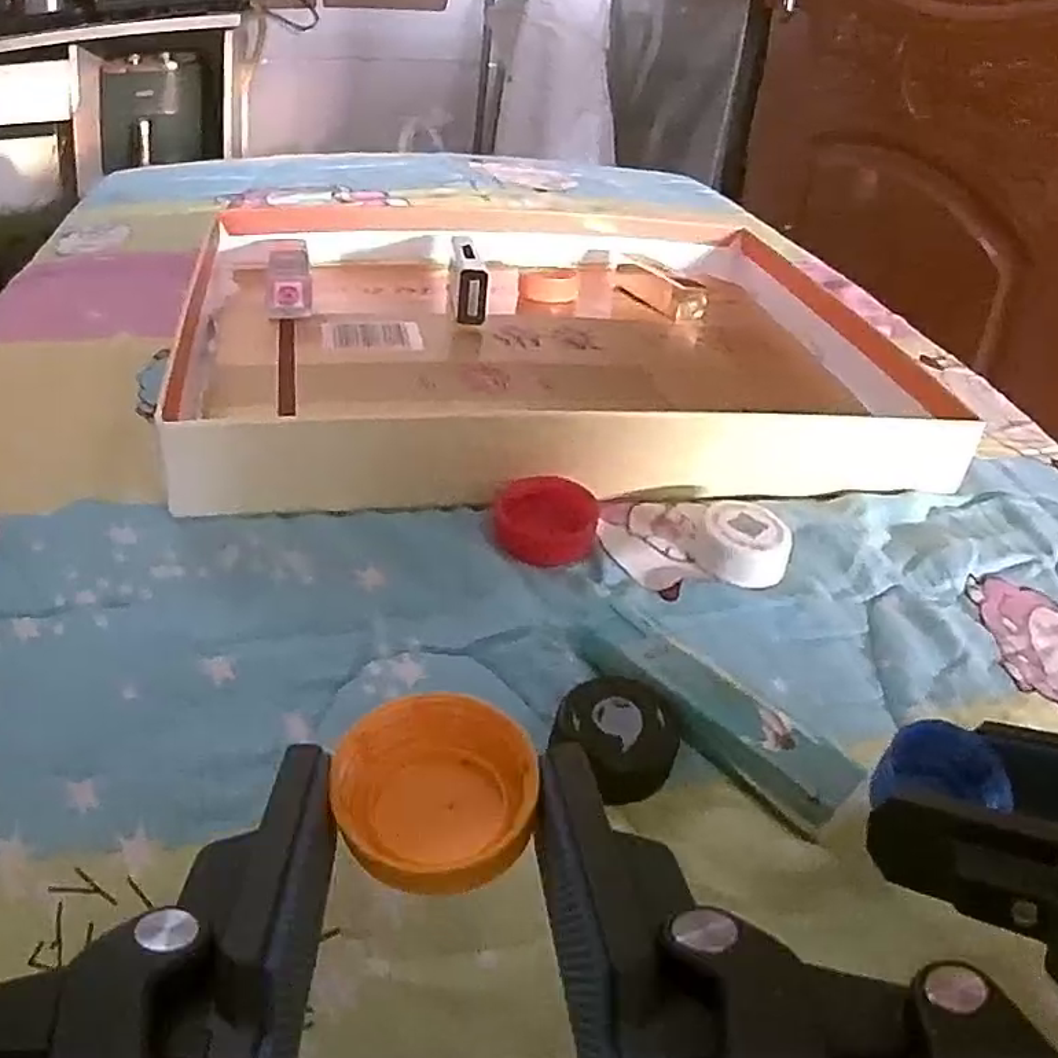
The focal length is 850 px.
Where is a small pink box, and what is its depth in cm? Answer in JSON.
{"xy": [290, 282], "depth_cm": 34.4}
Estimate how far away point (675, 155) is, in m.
1.541
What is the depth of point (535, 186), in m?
0.617
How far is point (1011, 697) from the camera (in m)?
0.206
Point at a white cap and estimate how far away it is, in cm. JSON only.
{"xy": [744, 546], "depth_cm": 23.7}
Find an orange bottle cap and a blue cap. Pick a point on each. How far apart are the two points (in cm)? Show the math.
Orange bottle cap: pixel (437, 816), depth: about 11.5 cm
Blue cap: pixel (943, 759), depth: about 14.3 cm
Offset across the image: about 10.1 cm
Depth offset = 14.3 - 11.5 = 2.8 cm
Straight-line distance = sqrt(offset across the image^2 + depth offset^2) = sqrt(10.1^2 + 2.8^2) = 10.5 cm
